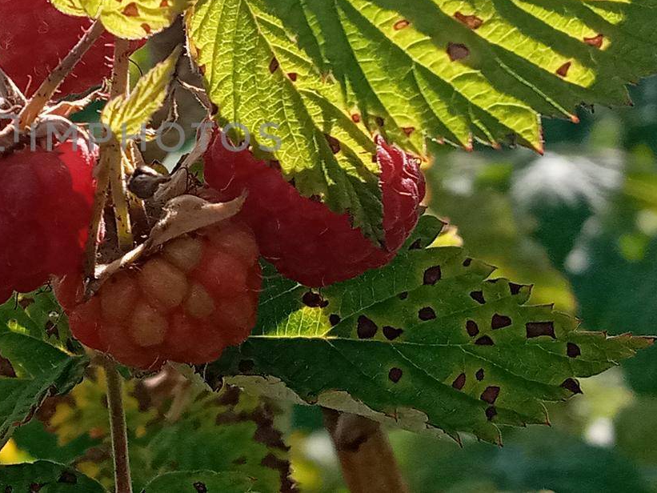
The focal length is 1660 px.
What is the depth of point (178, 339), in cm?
15.3
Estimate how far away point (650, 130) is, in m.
0.45
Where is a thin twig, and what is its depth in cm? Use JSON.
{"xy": [59, 75], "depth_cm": 15.0}
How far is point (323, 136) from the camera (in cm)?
15.3
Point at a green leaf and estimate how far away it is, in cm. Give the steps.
Position in the image: (425, 343)
Edge pixels: (226, 354), (648, 343)
Apparent size = √((648 − 226)² + (354 − 343)²) = 422 px
Actual size ≈ 4.2 cm
Depth = focal length × actual size ÷ apparent size = 1660 × 4.2 ÷ 422 = 16.5 cm
